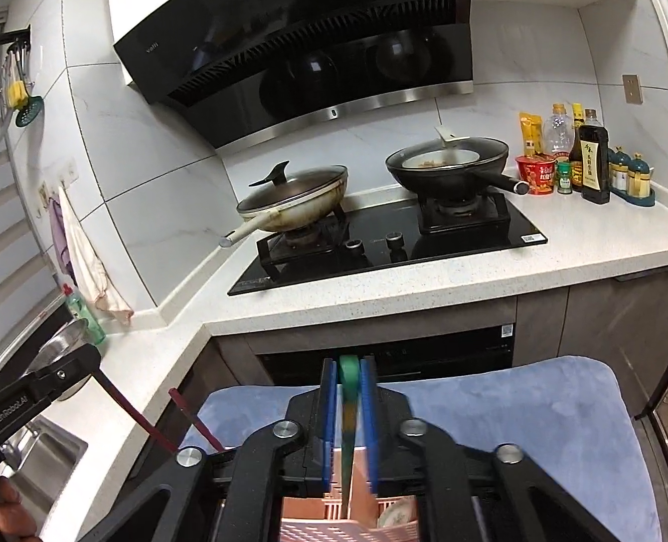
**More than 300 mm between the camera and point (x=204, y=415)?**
Yes.

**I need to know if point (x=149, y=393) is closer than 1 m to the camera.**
Yes.

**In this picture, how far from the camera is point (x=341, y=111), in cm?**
88.1 cm.

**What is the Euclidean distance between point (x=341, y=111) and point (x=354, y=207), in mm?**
337 mm.

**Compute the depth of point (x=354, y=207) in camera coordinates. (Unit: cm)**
106.5 cm.

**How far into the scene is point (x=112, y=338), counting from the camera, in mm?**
774 mm.

